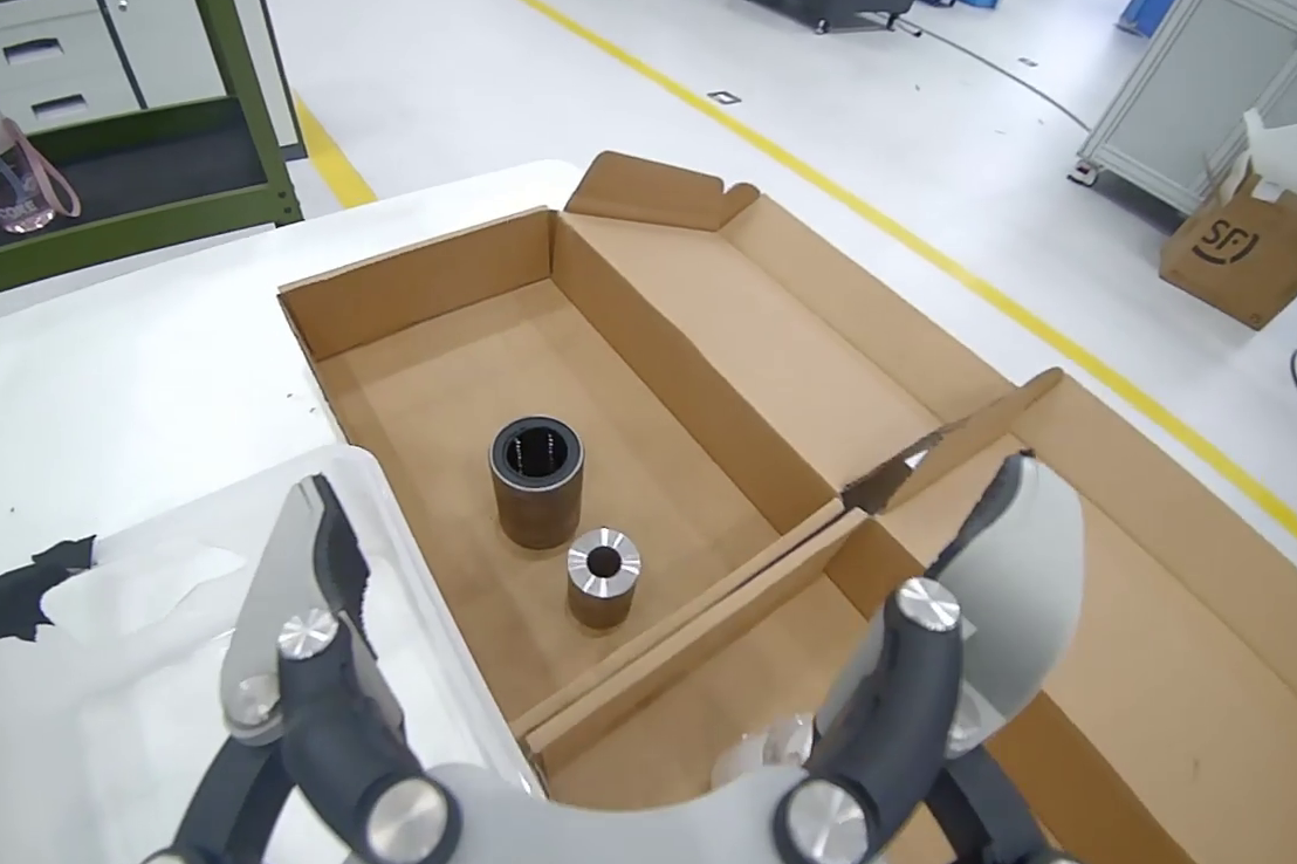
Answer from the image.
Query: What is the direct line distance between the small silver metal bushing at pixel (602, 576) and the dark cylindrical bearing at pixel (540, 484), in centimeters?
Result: approximately 6.2 centimeters
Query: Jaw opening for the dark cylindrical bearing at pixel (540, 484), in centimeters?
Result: approximately 4.6 centimeters
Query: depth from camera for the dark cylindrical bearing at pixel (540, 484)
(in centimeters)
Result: approximately 28.8 centimeters
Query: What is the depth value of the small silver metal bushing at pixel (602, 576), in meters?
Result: approximately 0.303 meters
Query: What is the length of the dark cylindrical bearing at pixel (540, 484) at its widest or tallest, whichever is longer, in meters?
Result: approximately 0.081 meters
